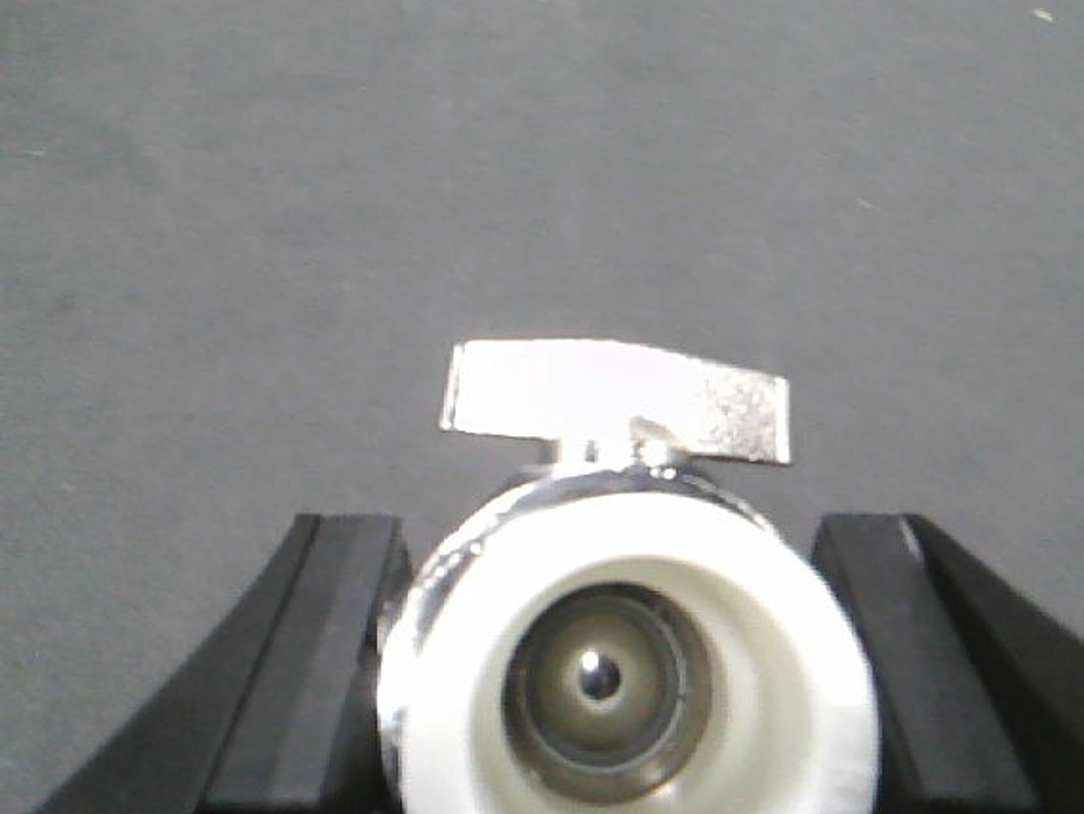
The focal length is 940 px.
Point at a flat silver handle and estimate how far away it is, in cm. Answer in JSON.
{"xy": [616, 399], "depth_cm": 13.5}
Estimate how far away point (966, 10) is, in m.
0.699
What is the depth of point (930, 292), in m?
0.514
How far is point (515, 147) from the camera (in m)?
0.588
